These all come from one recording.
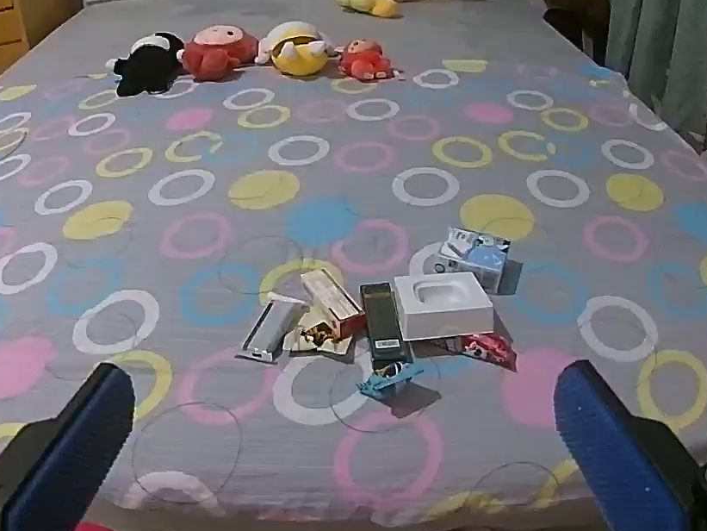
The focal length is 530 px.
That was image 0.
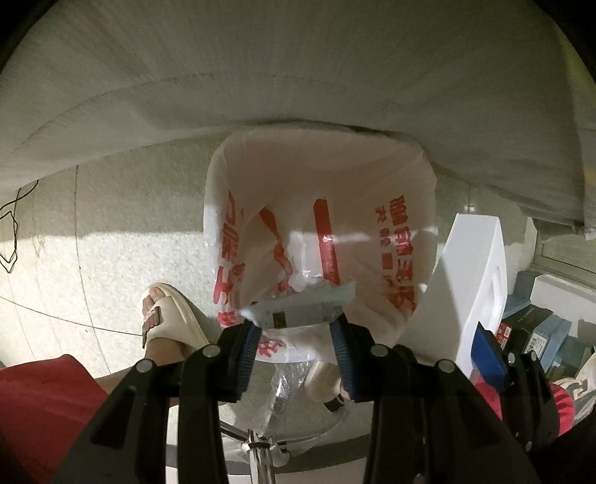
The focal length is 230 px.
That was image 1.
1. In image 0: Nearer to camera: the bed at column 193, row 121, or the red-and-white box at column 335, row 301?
The red-and-white box.
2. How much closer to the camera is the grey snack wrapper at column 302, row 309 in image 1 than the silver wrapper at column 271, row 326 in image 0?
48.3 cm.
